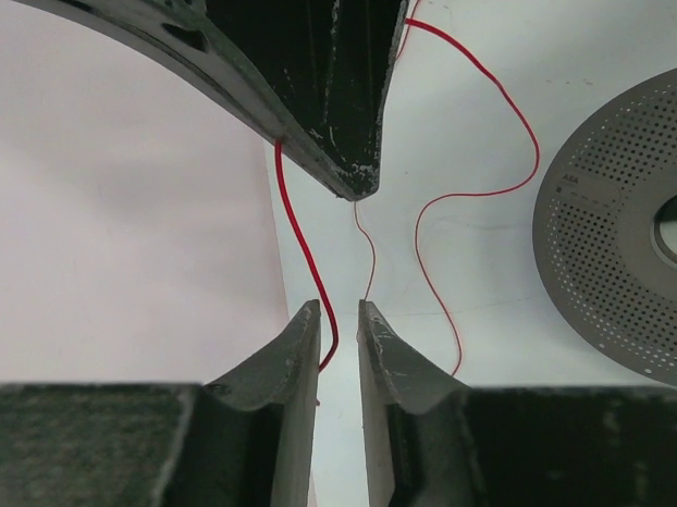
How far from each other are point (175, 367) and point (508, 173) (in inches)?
16.78

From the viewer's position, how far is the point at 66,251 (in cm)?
43.5

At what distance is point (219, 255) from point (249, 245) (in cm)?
5.0

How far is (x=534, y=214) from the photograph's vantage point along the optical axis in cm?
31.6

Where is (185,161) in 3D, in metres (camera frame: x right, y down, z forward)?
(-0.193, -0.116, 0.536)

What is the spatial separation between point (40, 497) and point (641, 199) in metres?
0.328

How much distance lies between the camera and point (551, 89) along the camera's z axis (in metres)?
0.357

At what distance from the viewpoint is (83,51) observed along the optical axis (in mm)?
460

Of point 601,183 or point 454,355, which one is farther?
point 454,355

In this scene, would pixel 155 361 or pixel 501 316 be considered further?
pixel 155 361

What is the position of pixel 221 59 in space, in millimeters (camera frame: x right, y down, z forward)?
(-25, -42, 91)

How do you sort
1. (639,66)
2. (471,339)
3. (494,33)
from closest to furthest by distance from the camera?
(639,66) → (494,33) → (471,339)

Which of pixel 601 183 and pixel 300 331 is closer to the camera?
pixel 300 331

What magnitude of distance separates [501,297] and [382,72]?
332mm

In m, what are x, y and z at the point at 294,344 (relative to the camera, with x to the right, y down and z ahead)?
(-0.011, 0.021, 0.101)

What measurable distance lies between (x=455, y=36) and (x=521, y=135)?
119 millimetres

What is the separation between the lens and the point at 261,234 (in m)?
0.612

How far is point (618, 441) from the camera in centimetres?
3.2

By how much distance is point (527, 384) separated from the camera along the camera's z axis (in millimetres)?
401

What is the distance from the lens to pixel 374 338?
0.104 m

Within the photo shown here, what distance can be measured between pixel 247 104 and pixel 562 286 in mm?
282

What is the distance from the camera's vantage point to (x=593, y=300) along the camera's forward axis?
29.7cm

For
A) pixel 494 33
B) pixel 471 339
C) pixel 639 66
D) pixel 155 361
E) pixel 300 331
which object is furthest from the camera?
pixel 155 361
